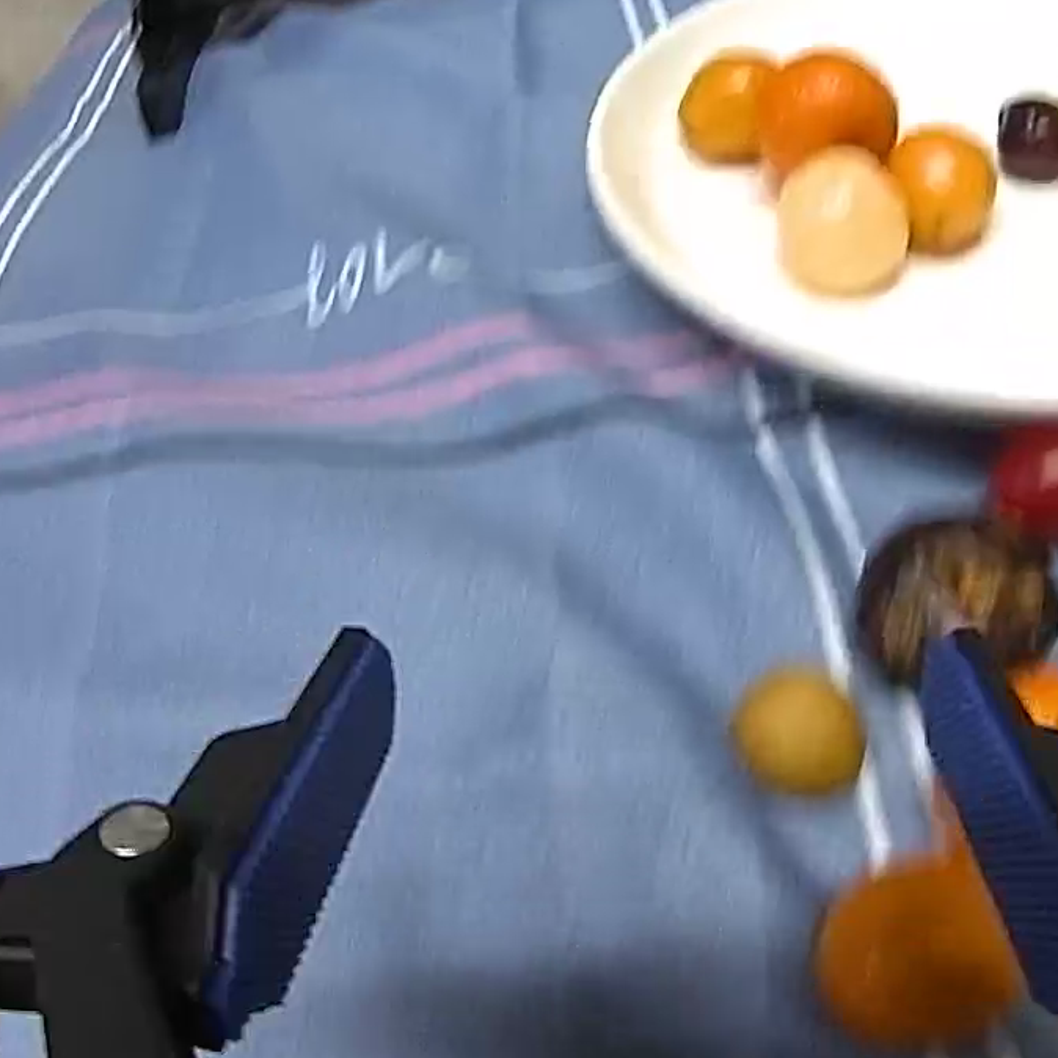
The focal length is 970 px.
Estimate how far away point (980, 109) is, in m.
0.34
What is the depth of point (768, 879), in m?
0.17
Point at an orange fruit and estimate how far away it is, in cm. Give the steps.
Position in the image: (824, 99)
Edge pixels: (757, 123), (892, 95)
Span in the image = sqrt((892 - 757)^2 + (123 - 95)^2) = 138 px
Actual span ≈ 4.2 cm
Distance = focal length * actual span / span in the image = 970 * 4.2 / 138 = 29.5 cm
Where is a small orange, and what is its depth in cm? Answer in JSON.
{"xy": [911, 956], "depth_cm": 13.4}
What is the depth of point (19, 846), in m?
0.18
